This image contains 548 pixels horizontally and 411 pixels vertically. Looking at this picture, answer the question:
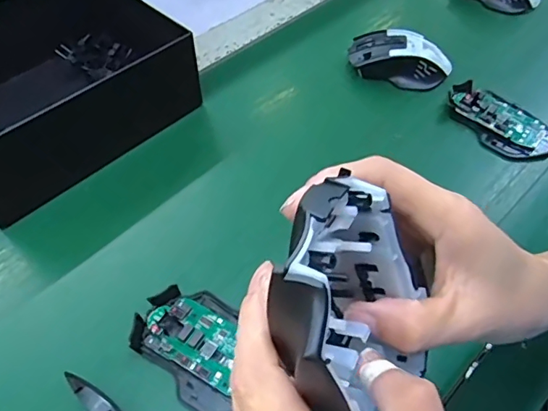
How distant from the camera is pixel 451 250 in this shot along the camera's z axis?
198 mm

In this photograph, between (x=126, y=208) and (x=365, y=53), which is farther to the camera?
(x=365, y=53)

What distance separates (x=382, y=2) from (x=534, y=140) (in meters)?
0.290

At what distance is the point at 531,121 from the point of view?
512 mm

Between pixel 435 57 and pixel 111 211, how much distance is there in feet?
1.259

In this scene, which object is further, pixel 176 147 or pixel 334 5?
pixel 334 5

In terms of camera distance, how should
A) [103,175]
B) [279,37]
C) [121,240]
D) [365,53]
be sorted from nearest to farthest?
[121,240] → [103,175] → [365,53] → [279,37]

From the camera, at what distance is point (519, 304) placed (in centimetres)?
21.0

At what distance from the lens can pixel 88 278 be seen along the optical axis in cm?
41.1

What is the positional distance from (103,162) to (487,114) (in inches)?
15.29

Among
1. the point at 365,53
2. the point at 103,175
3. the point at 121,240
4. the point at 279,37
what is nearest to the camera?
the point at 121,240

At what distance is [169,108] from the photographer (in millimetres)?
508

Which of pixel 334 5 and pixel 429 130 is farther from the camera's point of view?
pixel 334 5

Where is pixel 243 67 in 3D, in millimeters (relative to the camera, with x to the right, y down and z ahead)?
(-35, -161, 584)

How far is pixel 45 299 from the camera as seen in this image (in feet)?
1.334

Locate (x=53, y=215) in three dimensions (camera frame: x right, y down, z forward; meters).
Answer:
(-0.205, 0.010, 0.470)

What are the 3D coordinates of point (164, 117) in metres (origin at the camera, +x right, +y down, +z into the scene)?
(-0.110, -0.089, 0.508)

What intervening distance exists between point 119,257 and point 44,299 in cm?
6.6

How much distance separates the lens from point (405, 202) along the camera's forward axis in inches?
7.71

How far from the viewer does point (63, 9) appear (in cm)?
55.2

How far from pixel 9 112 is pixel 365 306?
457mm

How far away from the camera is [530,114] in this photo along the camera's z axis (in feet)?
1.705

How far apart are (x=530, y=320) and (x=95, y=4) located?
53.3 cm
